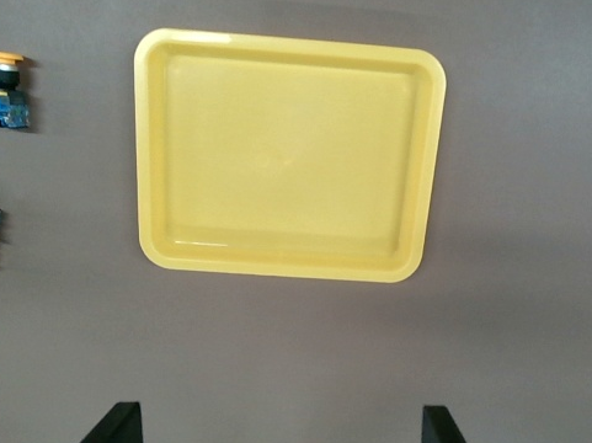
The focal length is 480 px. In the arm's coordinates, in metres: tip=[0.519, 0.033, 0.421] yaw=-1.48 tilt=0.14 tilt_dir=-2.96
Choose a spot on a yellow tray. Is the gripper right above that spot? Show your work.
Yellow tray: at (287, 149)
Spot straight below the gripper: (302, 203)
Error right in the image: about -0.015 m
Error up in the image: about 0.065 m
Image right, in the arm's axes = (cos(yaw), sin(yaw)) = (cos(-1.48), sin(-1.48)) = (0.091, -0.996)
Image up, in the arm's axes = (-sin(yaw), cos(yaw)) = (0.996, 0.091)
Move = error right * image right + error up * image up = -0.015 * (0.091, -0.996) + 0.065 * (0.996, 0.091) = (0.063, 0.021) m
Target = tip + move = (0.519, 0.033) + (0.063, 0.021) = (0.582, 0.054) m
Distance to move = sqrt(0.063^2 + 0.021^2) = 0.066 m
Lined up (within 0.02 m)? 0.066 >= 0.02, so no
